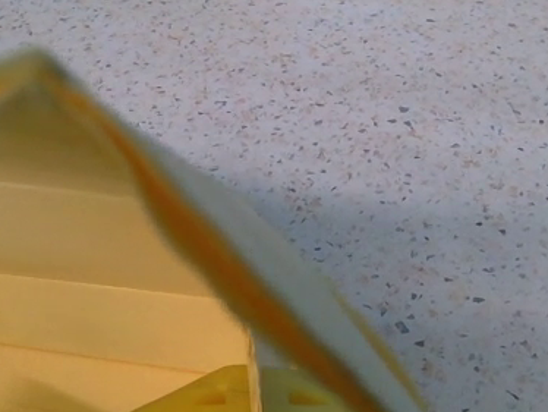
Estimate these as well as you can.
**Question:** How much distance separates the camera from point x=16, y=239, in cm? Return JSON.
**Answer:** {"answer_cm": 13.3}

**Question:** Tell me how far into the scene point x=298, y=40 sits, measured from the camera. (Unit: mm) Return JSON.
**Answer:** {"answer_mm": 295}

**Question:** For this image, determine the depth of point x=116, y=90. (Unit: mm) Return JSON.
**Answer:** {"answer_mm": 282}

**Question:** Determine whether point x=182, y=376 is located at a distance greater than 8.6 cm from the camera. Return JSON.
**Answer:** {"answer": true}

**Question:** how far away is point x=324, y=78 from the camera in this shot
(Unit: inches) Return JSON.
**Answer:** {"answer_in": 10.8}

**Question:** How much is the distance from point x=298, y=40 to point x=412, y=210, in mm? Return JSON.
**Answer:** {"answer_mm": 120}

